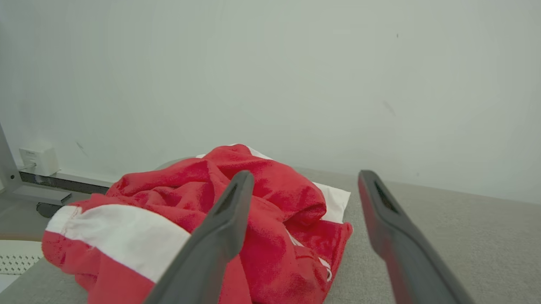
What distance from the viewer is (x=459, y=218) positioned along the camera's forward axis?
0.327 meters

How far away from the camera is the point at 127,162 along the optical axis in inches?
32.45

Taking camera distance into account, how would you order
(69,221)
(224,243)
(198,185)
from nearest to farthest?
1. (224,243)
2. (69,221)
3. (198,185)

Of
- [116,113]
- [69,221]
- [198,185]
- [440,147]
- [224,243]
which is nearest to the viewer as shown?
[224,243]

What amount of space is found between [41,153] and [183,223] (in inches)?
35.28

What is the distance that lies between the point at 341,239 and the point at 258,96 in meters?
0.480

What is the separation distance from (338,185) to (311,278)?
9.62 inches

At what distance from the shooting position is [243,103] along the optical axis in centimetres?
67.6

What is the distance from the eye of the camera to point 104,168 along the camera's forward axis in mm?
849

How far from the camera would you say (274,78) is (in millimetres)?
636

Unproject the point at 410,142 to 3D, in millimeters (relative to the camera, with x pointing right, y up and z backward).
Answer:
(354, 21, -636)

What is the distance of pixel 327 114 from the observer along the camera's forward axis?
2.123ft

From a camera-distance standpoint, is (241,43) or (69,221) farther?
(241,43)

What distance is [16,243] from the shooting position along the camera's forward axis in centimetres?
54.1

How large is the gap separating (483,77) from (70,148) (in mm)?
1130

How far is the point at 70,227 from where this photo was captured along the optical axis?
19.1cm

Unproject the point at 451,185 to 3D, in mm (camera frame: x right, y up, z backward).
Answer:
(480, -93, -660)

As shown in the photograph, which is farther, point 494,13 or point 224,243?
point 494,13

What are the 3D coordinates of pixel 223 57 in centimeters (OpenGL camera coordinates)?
(-11.1, 22.5, -63.8)

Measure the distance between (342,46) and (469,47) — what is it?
279 millimetres

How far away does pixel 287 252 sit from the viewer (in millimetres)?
174

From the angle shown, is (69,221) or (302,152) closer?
(69,221)

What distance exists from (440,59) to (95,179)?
1020 millimetres
